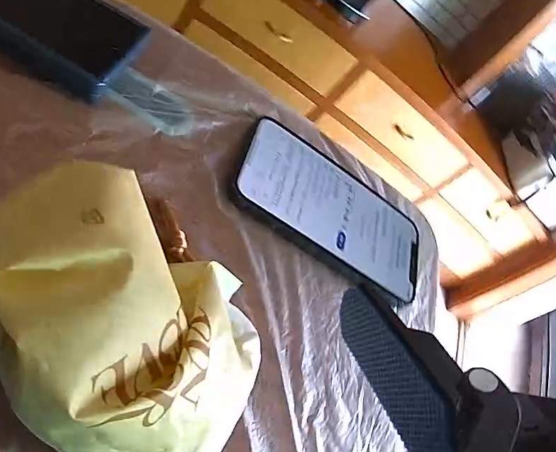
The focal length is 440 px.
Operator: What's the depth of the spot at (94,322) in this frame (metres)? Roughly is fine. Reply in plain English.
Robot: Relative to the camera, the spot at (94,322) sits at a depth of 0.09 m.
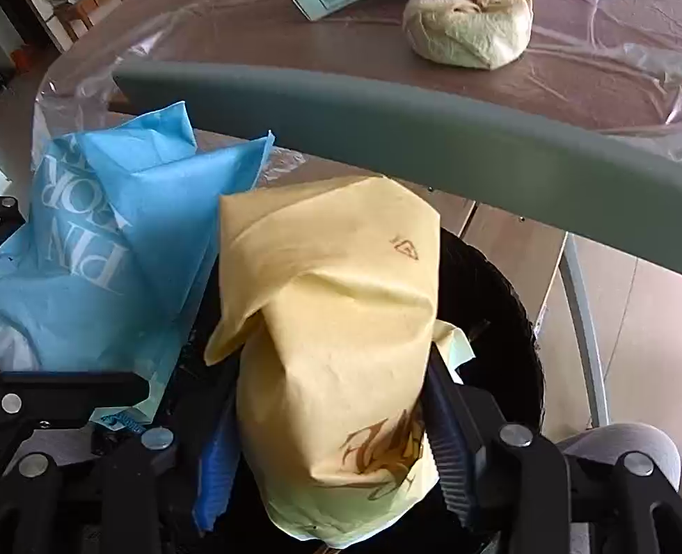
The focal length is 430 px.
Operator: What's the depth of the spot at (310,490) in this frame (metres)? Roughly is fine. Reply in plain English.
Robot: Relative to the camera, the spot at (310,490) sits at a depth of 0.09 m.
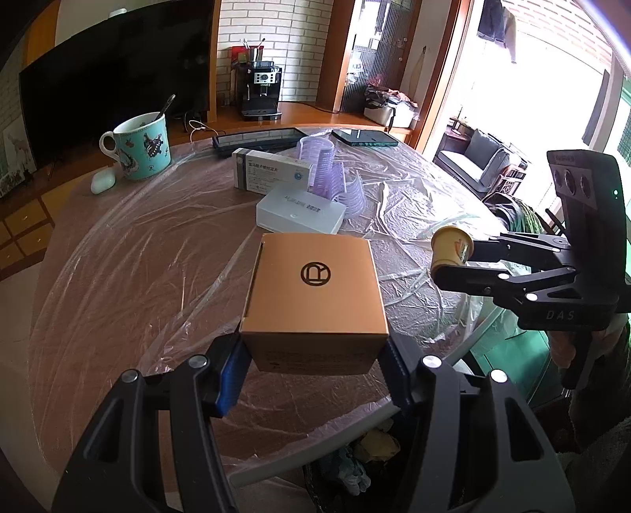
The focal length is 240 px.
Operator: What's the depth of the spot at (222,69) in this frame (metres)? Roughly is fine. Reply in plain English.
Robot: Relative to the camera, the spot at (222,69) sits at a depth of 1.17 m.
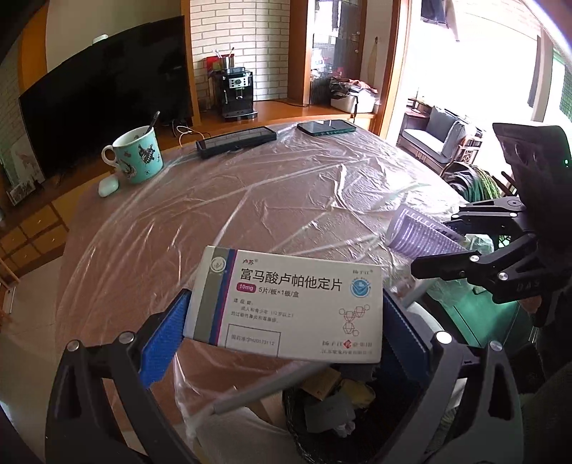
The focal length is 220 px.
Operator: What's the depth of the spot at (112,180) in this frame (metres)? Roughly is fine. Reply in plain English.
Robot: Relative to the camera, the spot at (112,180) sits at a depth of 0.31 m.
